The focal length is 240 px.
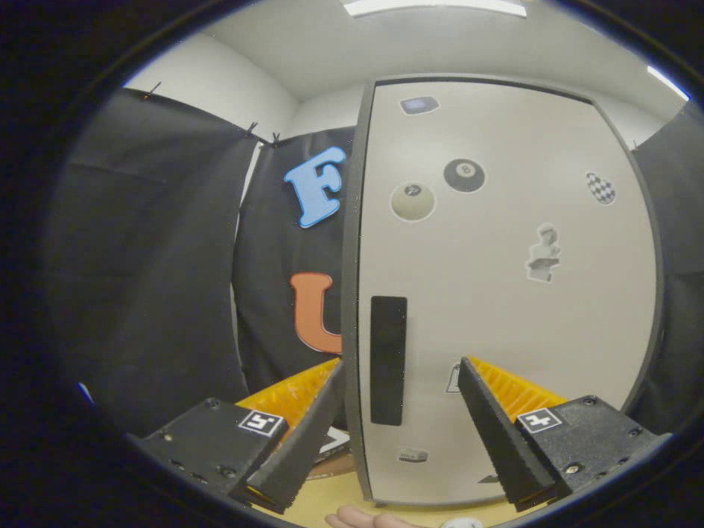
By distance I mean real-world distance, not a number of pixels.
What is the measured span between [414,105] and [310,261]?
0.728 meters

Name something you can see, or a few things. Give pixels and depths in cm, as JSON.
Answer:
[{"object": "handle", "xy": [388, 360], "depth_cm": 21.0}, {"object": "door", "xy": [507, 293], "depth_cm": 18.1}]

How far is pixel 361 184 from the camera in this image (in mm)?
242

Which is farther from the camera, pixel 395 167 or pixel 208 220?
pixel 208 220

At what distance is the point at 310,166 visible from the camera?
98.5 centimetres

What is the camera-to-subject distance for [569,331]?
0.152m

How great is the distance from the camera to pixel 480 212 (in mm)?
198

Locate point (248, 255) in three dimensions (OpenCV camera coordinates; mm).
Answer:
(-468, -45, 1029)

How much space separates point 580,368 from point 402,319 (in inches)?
7.90

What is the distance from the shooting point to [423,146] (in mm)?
226

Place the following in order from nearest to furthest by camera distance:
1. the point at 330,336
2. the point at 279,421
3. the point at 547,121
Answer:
the point at 279,421, the point at 547,121, the point at 330,336

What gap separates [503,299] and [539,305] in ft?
0.123

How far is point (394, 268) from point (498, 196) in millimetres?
129

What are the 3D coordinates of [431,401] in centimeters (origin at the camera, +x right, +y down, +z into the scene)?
(7.1, 15.3, 19.1)

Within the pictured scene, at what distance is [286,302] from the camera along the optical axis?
0.904 meters

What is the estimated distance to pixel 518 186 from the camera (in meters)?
0.187

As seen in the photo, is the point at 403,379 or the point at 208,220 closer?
the point at 403,379

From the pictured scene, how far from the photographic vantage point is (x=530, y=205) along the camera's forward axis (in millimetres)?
181
